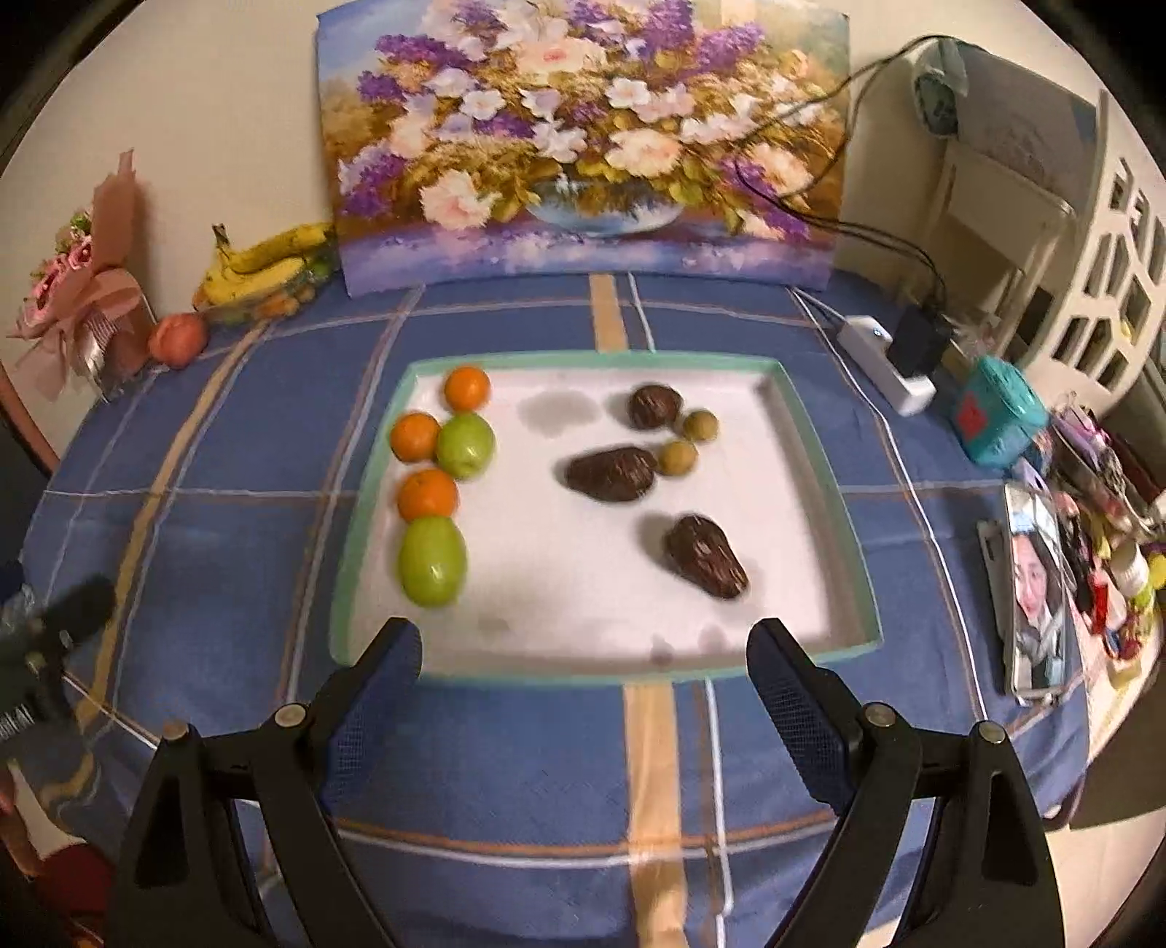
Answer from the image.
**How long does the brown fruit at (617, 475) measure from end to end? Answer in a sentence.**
The estimate for the length of the brown fruit at (617, 475) is 57 mm.

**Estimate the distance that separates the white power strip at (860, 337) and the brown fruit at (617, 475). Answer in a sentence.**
Measured point to point, the white power strip at (860, 337) and the brown fruit at (617, 475) are 320 mm apart.

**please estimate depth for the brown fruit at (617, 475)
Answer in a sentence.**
Relative to the camera, the brown fruit at (617, 475) sits at a depth of 263 mm.

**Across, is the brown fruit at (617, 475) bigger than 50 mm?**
No.

